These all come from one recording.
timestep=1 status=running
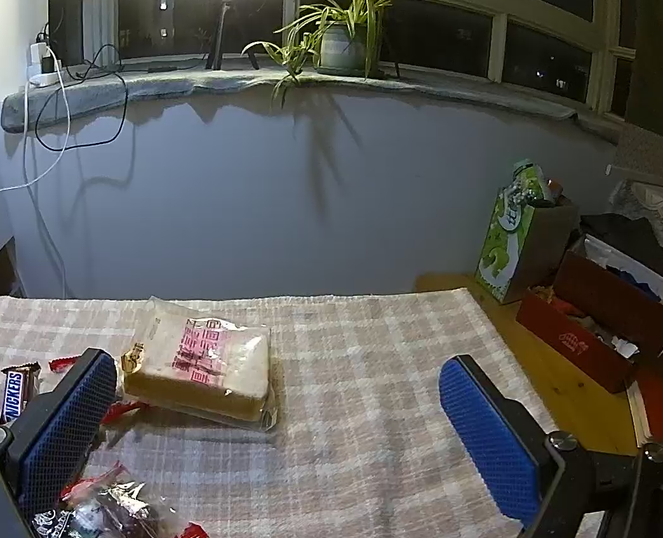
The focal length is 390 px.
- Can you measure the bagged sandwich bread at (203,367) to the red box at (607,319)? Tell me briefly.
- approx 790 millimeters
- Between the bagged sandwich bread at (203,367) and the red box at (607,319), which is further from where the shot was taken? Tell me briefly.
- the red box
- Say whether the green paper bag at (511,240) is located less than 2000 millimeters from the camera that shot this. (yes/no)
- Yes.
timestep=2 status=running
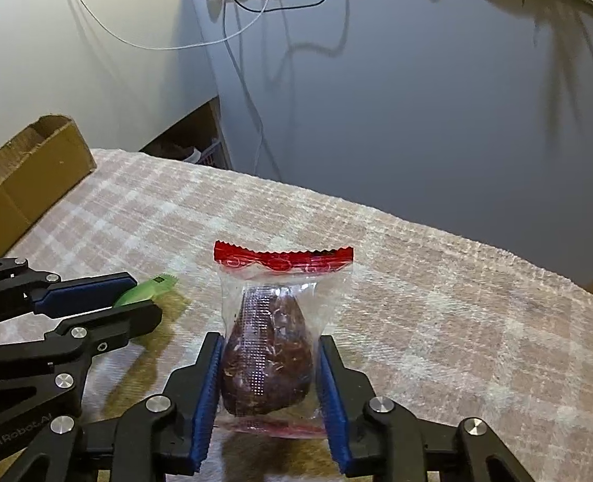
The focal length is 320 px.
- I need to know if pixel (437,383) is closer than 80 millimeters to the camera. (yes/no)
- No.
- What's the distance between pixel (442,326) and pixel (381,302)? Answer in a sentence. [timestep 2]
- That's roughly 34 millimeters.
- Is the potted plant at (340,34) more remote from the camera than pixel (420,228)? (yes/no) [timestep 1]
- No.
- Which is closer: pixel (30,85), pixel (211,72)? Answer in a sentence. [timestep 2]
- That would be pixel (30,85).
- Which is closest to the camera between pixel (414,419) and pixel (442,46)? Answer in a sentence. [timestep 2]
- Pixel (414,419) is in front.
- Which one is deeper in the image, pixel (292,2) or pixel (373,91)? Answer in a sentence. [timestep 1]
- That's pixel (292,2).
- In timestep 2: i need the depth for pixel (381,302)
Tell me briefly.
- Close to 157 millimeters.
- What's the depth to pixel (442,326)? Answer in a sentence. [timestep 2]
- It's 143 millimeters away.
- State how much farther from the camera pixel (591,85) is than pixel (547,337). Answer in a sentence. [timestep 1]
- The gap is 775 millimeters.
